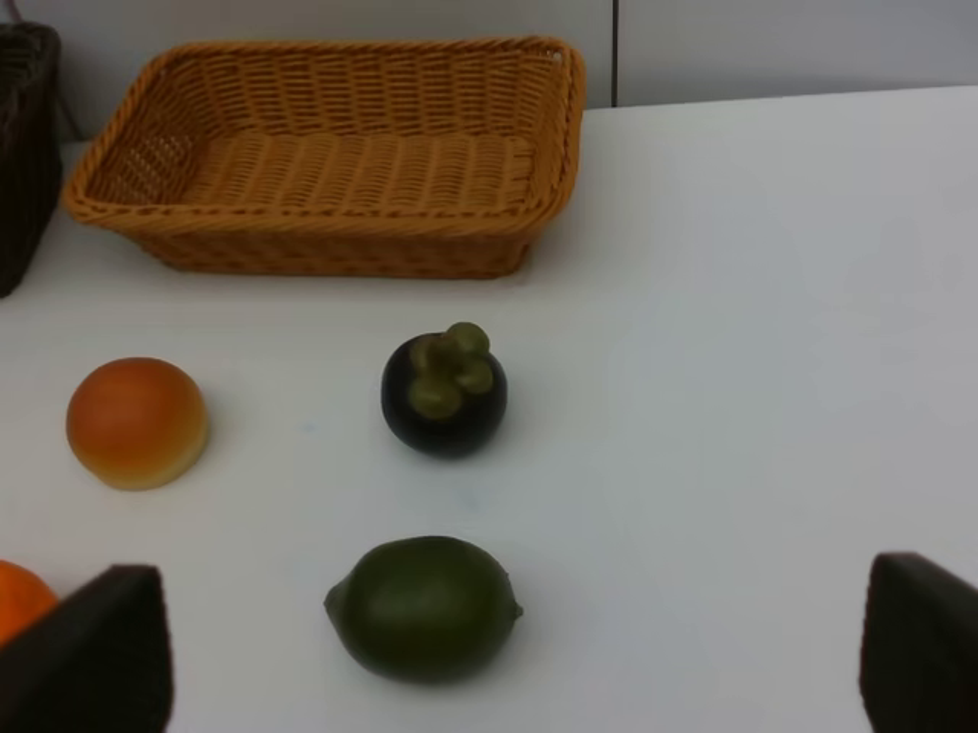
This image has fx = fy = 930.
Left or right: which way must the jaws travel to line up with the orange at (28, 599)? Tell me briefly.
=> Easy: left.
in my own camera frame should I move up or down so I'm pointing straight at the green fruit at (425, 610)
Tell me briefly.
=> Needs to go down.
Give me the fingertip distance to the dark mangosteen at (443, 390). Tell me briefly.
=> Estimated at 12.4 inches.
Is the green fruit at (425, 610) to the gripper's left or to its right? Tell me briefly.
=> Confirmed: left.
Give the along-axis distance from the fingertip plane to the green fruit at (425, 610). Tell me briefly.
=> Looks like 7.8 inches.
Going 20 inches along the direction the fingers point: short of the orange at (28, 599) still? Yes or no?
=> no
